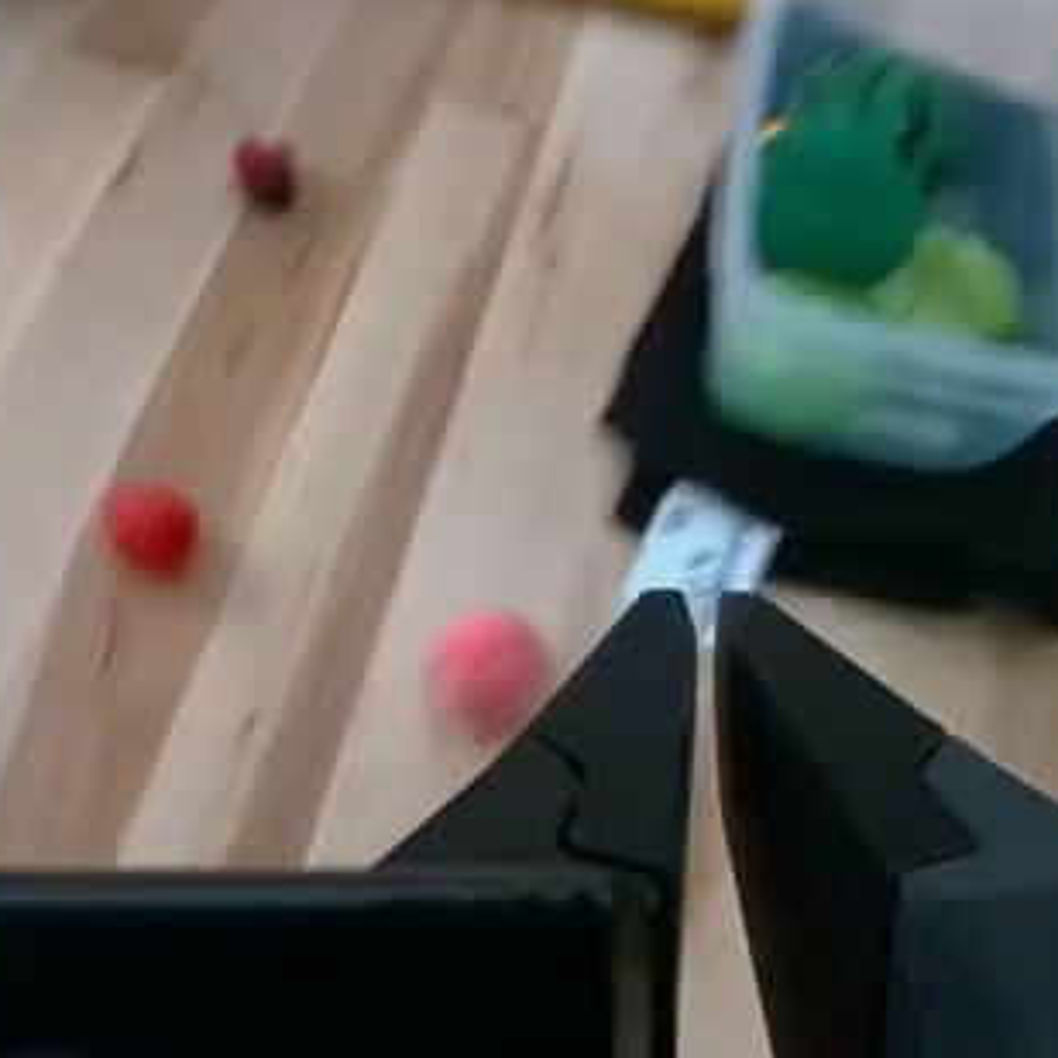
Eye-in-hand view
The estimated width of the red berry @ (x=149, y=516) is 2.3 cm.
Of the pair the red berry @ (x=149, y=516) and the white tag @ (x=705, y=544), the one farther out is the white tag.
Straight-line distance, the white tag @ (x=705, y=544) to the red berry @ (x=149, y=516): 16.0 cm.
